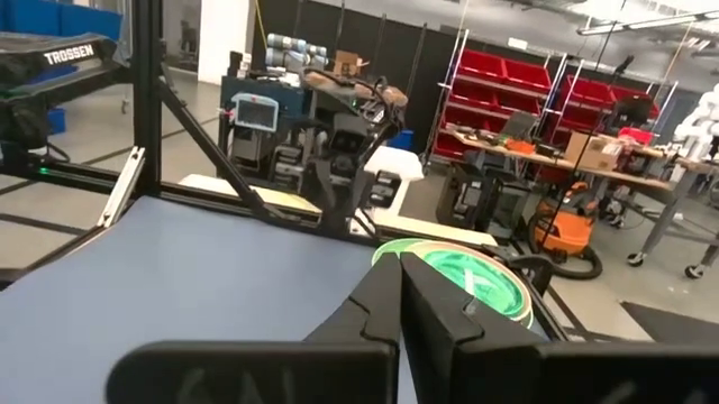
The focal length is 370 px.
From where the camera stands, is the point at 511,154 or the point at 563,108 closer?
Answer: The point at 511,154.
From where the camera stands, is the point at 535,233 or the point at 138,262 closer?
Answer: The point at 138,262.
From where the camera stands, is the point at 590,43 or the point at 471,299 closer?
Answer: The point at 471,299.
